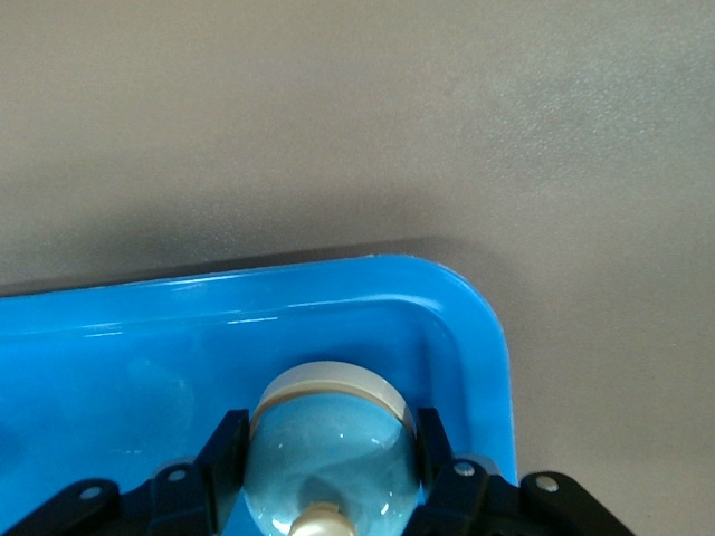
the point at column 355, row 346 camera depth	168 mm
the blue bell near column 330, row 448 distance from viewpoint	123 mm
closer to camera (the point at column 253, row 113 vs the point at column 294, row 426)	The point at column 294, row 426
shallower of the point at column 315, row 424 and the point at column 390, row 29	The point at column 315, row 424
